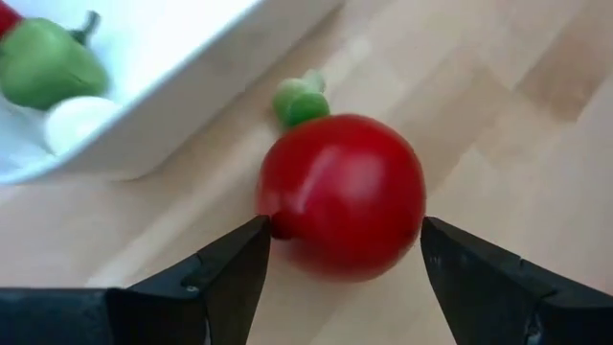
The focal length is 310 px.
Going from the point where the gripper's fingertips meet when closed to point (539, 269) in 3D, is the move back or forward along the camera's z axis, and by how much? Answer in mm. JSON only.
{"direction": "back", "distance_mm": 42}

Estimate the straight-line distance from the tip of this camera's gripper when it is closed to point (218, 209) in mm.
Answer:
67

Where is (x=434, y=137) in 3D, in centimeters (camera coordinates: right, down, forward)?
(7.5, -2.3, 18.4)

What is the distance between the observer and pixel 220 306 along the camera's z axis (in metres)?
0.064

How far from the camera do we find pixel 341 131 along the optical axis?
0.110m

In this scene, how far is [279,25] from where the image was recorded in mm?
111

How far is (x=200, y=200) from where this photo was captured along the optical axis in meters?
0.148

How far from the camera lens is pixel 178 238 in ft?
0.473

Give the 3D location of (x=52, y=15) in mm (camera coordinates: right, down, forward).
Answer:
(-116, -72, 138)

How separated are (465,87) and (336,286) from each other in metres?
0.145

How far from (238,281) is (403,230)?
0.196 ft

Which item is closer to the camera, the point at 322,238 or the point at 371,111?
the point at 322,238

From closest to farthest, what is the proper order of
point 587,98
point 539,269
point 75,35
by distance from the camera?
point 539,269
point 75,35
point 587,98

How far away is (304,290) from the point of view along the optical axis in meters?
0.155

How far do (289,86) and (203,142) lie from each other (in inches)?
1.97

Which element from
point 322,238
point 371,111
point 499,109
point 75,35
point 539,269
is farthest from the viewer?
point 499,109

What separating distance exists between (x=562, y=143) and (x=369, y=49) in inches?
5.88

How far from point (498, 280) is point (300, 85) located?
0.109 meters

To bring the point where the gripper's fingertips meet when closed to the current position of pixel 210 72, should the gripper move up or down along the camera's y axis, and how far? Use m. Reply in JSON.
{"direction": "up", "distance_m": 0.050}

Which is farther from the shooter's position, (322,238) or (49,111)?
(49,111)

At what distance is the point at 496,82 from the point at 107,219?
0.774 ft

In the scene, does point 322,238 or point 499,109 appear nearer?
point 322,238

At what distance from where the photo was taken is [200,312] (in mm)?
55

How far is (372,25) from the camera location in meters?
0.183

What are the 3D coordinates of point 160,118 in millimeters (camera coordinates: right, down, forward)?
(-44, -17, 91)

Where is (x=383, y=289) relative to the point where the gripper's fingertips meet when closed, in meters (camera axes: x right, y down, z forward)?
(0.030, 0.042, 0.056)

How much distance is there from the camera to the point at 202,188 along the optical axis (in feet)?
0.489
